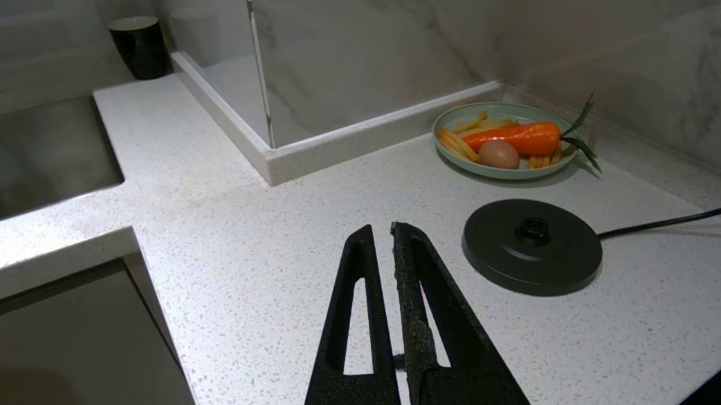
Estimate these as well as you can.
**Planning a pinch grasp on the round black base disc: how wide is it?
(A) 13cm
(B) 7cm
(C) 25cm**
(A) 13cm

